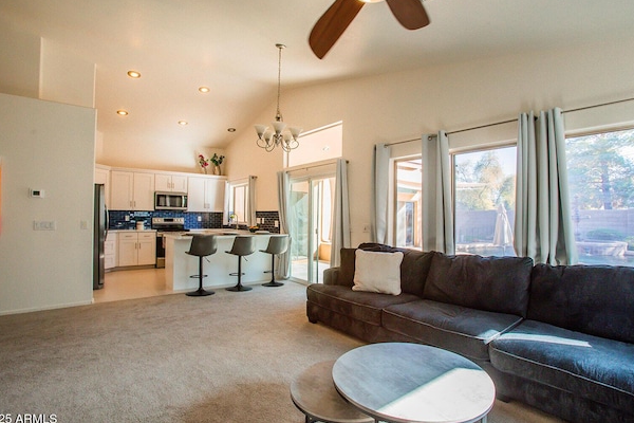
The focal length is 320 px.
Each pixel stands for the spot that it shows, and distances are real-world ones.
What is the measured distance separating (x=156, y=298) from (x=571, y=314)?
509 cm

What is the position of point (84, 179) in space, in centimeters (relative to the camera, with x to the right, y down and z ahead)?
(-329, -45, 455)

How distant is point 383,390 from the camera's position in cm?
160

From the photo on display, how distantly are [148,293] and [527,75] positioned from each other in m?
5.92

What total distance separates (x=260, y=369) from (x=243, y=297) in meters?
2.50

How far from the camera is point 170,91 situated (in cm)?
602

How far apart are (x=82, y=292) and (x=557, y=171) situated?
19.5ft

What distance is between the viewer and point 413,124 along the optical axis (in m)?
4.17

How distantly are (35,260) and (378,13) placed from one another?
5.14 metres

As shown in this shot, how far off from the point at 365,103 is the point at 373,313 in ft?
10.4

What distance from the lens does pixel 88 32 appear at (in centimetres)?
427

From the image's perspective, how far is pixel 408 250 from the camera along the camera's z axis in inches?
151

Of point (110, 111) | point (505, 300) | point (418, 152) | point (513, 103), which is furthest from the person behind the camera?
point (110, 111)

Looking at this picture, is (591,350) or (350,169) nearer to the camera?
(591,350)

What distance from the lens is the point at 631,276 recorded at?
90.4 inches

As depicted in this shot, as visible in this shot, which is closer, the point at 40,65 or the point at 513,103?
the point at 513,103

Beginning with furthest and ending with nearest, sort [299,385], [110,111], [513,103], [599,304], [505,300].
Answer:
[110,111] → [513,103] → [505,300] → [599,304] → [299,385]

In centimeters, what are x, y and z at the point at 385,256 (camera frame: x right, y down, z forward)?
(77, 50, 356)

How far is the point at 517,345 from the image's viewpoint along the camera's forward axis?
2100 millimetres

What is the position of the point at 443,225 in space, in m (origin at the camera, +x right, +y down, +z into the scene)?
(1.47, 0.17, 3.68)

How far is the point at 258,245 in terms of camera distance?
20.4 ft

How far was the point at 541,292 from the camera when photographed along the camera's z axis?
2644mm

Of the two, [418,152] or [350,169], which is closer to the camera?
[418,152]
